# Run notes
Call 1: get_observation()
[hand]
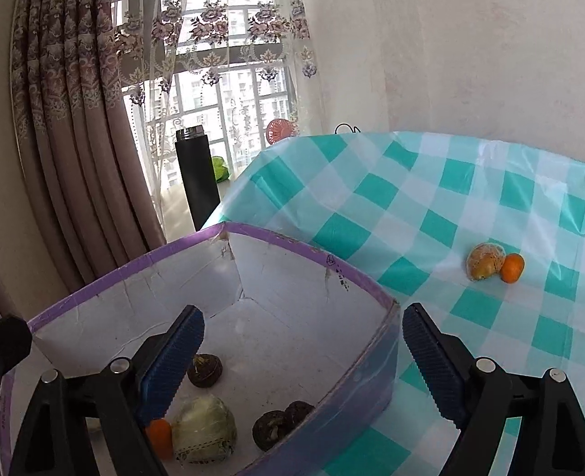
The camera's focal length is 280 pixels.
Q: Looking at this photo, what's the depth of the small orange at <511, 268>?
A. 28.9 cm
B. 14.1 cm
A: A.
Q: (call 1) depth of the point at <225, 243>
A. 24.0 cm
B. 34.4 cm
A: B.
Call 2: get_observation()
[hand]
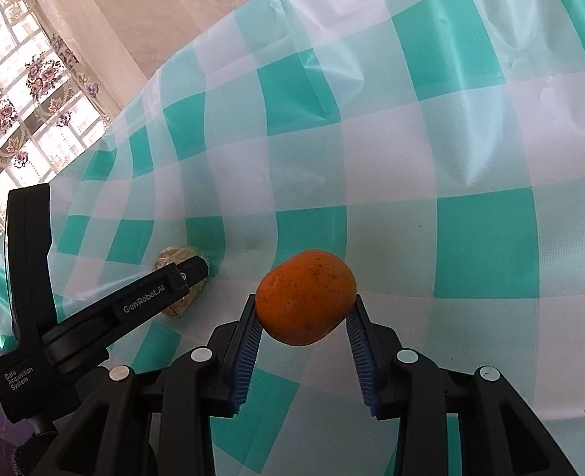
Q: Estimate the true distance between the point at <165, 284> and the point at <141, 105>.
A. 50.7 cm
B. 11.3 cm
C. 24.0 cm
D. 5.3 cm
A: C.
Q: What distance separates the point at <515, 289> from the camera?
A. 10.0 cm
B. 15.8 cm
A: A.
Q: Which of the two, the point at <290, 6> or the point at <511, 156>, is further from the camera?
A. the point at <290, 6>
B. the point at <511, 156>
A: A.
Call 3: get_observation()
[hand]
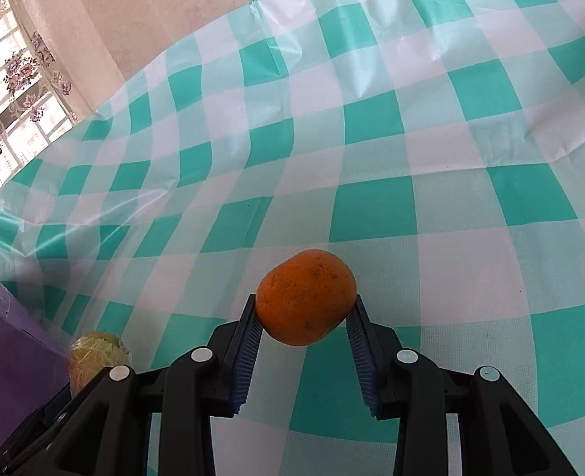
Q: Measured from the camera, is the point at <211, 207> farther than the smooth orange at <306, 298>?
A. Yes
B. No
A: A.
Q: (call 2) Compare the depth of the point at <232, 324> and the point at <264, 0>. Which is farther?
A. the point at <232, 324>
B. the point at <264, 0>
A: B.
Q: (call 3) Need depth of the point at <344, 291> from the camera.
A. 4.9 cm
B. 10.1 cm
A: B.
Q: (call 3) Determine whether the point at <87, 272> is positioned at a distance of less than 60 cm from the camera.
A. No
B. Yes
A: B.
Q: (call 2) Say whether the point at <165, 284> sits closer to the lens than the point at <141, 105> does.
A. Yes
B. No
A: A.
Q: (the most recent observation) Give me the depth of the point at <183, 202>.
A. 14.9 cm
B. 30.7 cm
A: B.
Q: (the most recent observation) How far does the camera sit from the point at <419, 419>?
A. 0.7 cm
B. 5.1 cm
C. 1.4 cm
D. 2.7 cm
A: B.
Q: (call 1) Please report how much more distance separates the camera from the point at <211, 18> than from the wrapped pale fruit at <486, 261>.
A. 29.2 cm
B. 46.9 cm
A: B.
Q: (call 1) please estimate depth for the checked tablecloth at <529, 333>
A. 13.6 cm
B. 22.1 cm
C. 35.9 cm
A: B.
